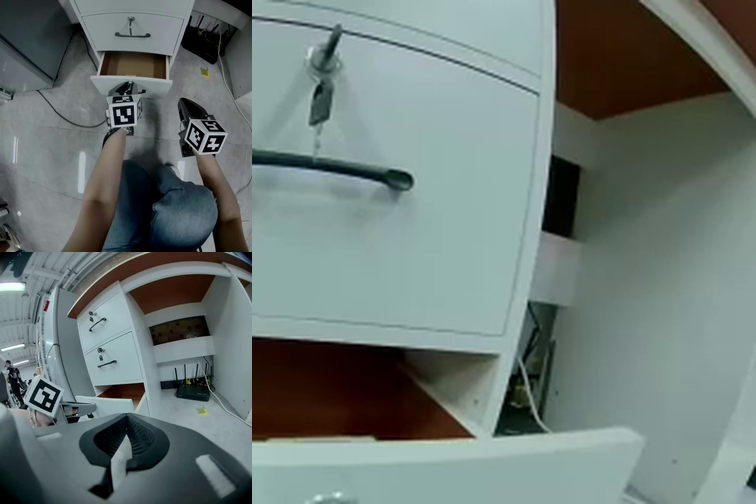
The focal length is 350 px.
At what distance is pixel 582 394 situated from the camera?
0.805m

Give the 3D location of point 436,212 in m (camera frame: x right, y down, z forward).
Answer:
(-0.040, -0.025, 0.227)

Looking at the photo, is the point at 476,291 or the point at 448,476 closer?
the point at 448,476

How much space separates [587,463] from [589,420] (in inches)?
26.97

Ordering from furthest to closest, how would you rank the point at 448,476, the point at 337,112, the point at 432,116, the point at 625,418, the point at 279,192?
1. the point at 625,418
2. the point at 432,116
3. the point at 337,112
4. the point at 279,192
5. the point at 448,476

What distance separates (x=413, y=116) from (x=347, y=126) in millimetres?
41

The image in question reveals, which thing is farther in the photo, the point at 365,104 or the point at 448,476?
the point at 365,104

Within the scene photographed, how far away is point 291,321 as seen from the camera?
0.564 feet

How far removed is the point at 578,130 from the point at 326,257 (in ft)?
2.638

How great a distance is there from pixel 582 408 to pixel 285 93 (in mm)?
808

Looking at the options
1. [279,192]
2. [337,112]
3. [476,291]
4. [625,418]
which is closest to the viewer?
[279,192]

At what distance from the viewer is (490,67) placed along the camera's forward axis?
0.250m

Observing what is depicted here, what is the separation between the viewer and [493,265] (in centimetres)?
25.4

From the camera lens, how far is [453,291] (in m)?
0.236

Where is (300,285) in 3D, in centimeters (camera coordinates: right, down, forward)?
(-10.9, 1.5, 17.6)

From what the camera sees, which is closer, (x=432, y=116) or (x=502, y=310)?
(x=432, y=116)

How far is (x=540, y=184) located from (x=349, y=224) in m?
0.140

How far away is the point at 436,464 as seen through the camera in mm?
108

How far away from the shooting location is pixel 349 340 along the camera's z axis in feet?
0.636

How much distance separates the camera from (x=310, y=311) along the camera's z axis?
7.05 inches

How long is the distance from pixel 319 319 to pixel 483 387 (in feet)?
0.462

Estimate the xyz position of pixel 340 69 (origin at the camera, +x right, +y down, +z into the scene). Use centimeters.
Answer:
(-8.1, -11.0, 18.9)

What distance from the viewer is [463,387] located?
0.933 feet
